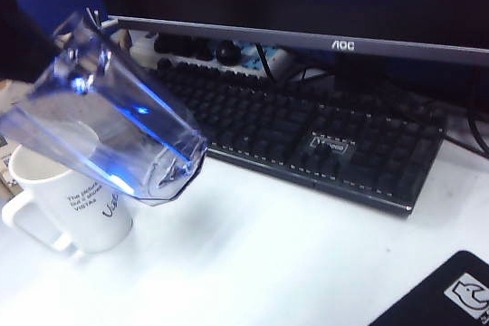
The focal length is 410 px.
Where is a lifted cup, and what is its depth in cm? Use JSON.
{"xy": [113, 126], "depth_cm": 20.7}
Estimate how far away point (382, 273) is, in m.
0.400
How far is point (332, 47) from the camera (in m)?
0.436
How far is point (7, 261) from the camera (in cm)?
46.5
